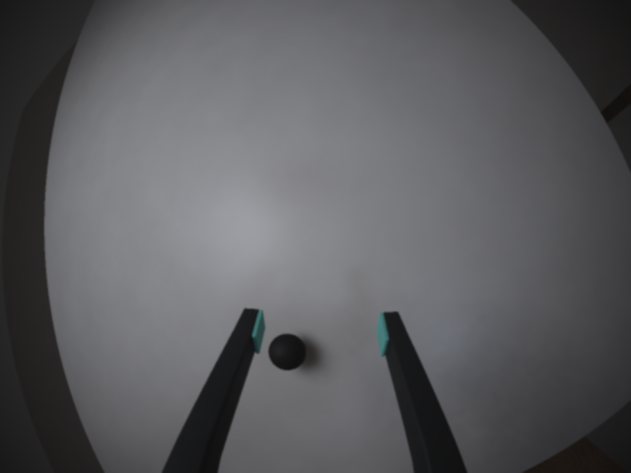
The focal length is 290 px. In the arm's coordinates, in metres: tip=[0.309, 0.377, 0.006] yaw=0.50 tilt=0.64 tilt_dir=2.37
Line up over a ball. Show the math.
Ball: at (287, 352)
Where the gripper would land if lowered vertically: (344, 303)
Gap right in the picture ≈ -0.040 m
Gap up in the picture ≈ -0.038 m
Picture right, in the arm's axes = (cos(yaw), sin(yaw)) = (cos(0.50), sin(0.50)) = (0.878, 0.479)
Picture up, in the arm's axes = (-sin(yaw), cos(yaw)) = (-0.479, 0.878)
Move = gap right × picture right + gap up × picture up = -0.040 × (0.878, 0.479) + (-0.038) × (-0.479, 0.878) = (-0.017, -0.053) m
Target = tip + move = (0.309, 0.377) + (-0.017, -0.053) = (0.292, 0.324) m
Distance to move = √((-0.017)² + (-0.053)²) = 0.056 m
Already lined up (within 0.02 m)? 0.056 ≥ 0.02, so no
